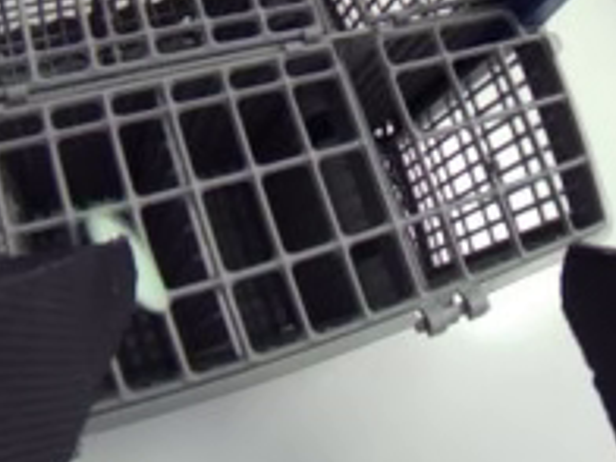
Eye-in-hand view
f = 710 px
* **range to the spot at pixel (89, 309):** 10.0 cm.
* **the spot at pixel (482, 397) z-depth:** 29.6 cm.
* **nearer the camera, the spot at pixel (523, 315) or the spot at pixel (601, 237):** The spot at pixel (601, 237).
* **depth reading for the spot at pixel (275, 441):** 26.9 cm.
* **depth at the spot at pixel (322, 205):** 16.6 cm.
